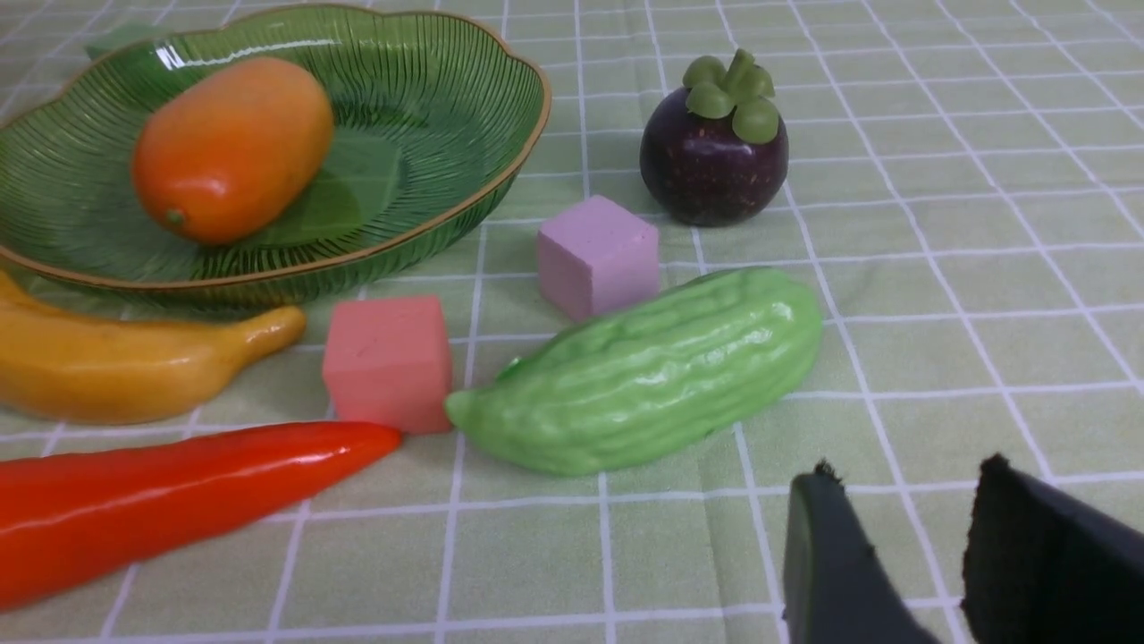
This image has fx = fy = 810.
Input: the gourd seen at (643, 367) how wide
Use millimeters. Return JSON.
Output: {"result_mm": 49}
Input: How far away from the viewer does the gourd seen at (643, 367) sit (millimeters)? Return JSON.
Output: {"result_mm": 246}
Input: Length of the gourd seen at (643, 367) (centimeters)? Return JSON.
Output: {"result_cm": 12.1}
